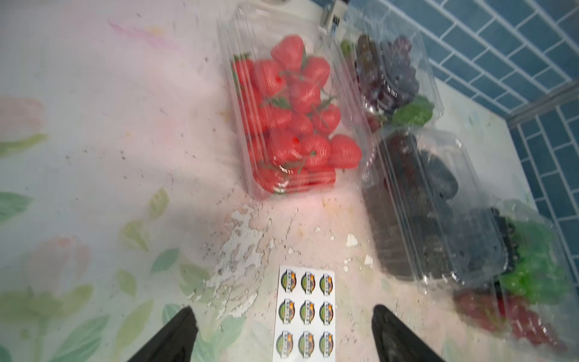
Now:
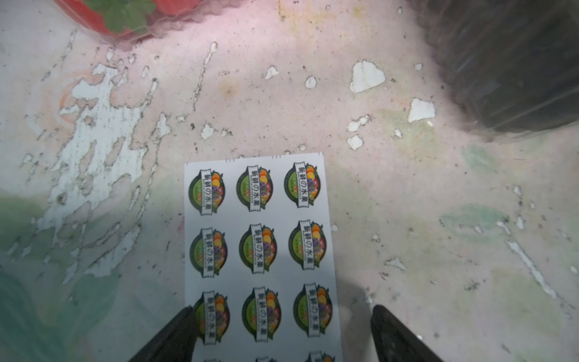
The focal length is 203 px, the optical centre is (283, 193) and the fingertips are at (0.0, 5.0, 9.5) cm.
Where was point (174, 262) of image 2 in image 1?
[271, 313]
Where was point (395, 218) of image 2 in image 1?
[357, 305]
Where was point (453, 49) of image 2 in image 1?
[380, 240]
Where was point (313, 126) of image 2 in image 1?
[331, 258]
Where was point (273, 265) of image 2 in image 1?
[312, 321]
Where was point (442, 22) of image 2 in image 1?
[377, 225]
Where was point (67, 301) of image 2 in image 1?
[218, 329]
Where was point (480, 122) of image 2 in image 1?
[386, 269]
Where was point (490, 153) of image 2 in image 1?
[389, 283]
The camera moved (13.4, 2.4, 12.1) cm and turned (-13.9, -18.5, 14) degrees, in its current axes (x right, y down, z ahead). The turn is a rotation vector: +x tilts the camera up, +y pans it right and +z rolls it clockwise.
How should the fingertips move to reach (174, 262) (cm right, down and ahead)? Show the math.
In image 1: (271, 313)
Lens distortion: small
Corrected for the turn = (271, 313) rotated by (13.9, 18.5, -14) degrees = (358, 250)
Shift in x = 358 − 174 = 184 px
Pixels from centre = 358 − 283 = 75 px
Depth = (focal length × move right − pixels from centre × move ahead) ÷ shift = (203 × 13.4 − 75 × 12.1) ÷ 184 = (2720.2 − 907.5) ÷ 184 = 1812.7 ÷ 184 = 9.9 cm
Right of the camera ≈ -5.3 cm
Down from the camera ≈ 3.1 cm
Offset = (right, down, depth) − fingertips = (-5.3, 3.1, 9.9) − (0.0, 5.0, 9.5) = (-5.3, -1.9, 0.4) cm
Would the fingertips close on that exact spot? no
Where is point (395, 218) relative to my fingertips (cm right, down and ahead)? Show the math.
In image 1: (357, 305)
Lens distortion: small
Corrected for the turn = (357, 305) rotated by (13.9, 18.5, -14) degrees = (456, 232)
Shift in x = 456 − 395 = 61 px
Pixels from centre = 456 − 283 = 173 px
Depth = (focal length × move right − pixels from centre × move ahead) ÷ shift = (203 × 13.4 − 173 × 12.1) ÷ 61 = (2720.2 − 2093.3) ÷ 61 = 626.9 ÷ 61 = 10.3 cm
Right of the camera = (x − centre x) × depth ÷ focal length = (395 − 283) × 10.3 ÷ 203 = 5.7 cm
Down from the camera = (y − centre y) × depth ÷ focal length = (218 − 193) × 10.3 ÷ 203 = 1.3 cm
Offset = (right, down, depth) − fingertips = (5.7, 1.3, 10.3) − (0.0, 5.0, 9.5) = (5.7, -3.7, 0.8) cm
Would the fingertips close on that exact spot? no
